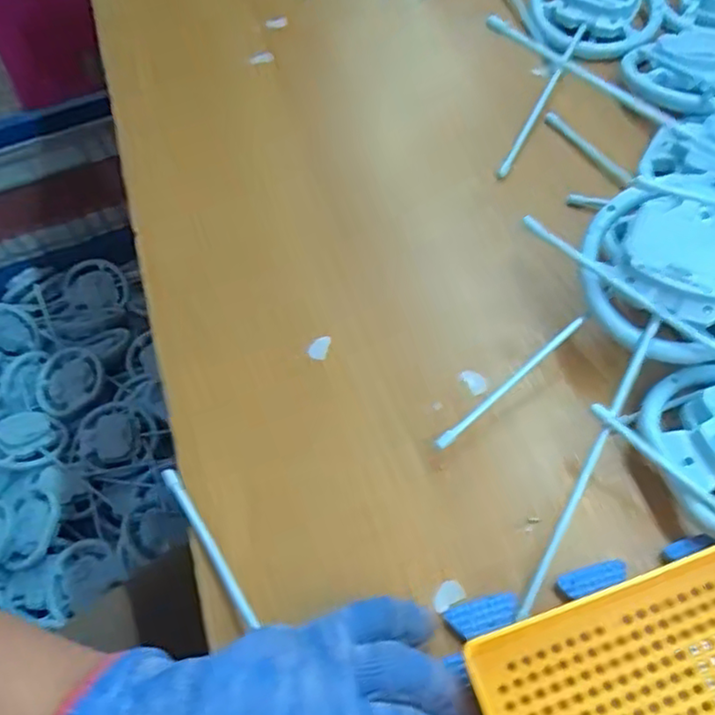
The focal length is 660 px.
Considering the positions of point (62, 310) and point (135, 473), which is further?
point (62, 310)

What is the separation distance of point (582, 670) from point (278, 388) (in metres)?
0.22

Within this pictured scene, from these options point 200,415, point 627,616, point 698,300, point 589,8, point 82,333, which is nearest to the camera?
point 627,616

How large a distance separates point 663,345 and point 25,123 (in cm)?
109.6

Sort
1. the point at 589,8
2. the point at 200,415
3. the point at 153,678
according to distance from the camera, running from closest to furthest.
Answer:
the point at 153,678
the point at 200,415
the point at 589,8

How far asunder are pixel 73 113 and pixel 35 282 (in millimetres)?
304

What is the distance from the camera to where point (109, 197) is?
122.4cm

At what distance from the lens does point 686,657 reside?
270 mm

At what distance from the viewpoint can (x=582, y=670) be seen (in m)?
0.27

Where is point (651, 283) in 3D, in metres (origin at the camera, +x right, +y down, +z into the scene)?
(0.154, -0.038, 0.333)

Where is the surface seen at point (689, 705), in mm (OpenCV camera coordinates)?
(139, 146, 261)

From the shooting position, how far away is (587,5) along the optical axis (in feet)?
1.82

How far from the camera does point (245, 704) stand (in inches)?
9.17

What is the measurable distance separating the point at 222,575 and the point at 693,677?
0.22 m

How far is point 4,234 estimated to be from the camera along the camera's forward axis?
3.945 feet

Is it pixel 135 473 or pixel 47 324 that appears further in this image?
pixel 47 324

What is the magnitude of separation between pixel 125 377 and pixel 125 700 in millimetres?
829

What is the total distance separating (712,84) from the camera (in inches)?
18.73

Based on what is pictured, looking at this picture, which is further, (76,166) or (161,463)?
(76,166)

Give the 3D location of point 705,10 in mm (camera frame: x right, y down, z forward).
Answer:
(303, -301, 558)

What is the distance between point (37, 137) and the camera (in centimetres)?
111.2

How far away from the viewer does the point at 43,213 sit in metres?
1.20
